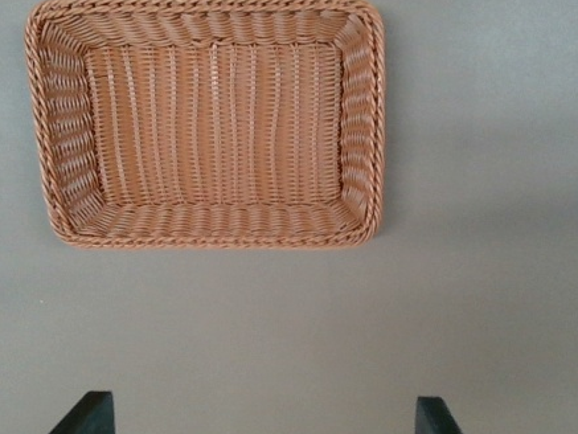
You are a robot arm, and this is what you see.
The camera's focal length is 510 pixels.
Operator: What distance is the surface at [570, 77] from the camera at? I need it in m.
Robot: 0.550
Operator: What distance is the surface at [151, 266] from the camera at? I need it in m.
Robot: 0.602
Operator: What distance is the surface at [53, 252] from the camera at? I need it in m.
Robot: 0.599
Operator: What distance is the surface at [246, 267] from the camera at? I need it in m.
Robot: 0.600
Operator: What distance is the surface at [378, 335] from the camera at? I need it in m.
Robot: 0.615
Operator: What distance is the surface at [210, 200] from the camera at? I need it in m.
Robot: 0.583
